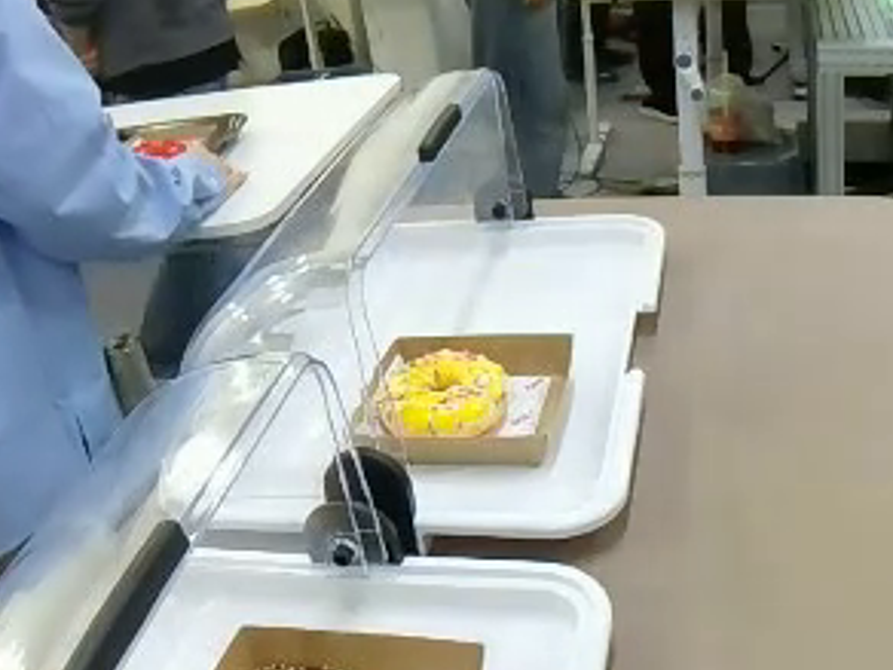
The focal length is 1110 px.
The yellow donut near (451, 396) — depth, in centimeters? Roughly 76.7 centimeters.
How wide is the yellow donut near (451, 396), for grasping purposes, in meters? Roughly 0.091 meters.
